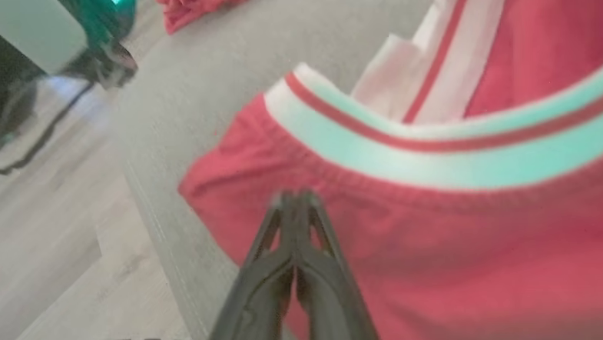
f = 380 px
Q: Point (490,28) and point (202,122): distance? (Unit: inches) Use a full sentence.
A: Taking depth into account, point (490,28) and point (202,122) are 8.7 in apart.
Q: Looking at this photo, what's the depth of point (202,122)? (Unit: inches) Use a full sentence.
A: Along the camera's viewing axis, point (202,122) is 11.7 in out.
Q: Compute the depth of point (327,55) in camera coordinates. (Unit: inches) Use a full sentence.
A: Point (327,55) appears at a camera distance of 9.9 in.
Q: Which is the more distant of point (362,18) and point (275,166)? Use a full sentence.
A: When point (362,18) and point (275,166) are compared by camera distance, the farther is point (362,18).
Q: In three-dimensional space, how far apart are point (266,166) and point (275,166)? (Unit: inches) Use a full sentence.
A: Taking depth into account, point (266,166) and point (275,166) are 0.1 in apart.
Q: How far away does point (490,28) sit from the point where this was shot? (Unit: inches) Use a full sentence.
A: The depth of point (490,28) is 5.2 in.
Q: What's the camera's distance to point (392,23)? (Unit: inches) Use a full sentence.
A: Point (392,23) sits 9.2 in from the camera.
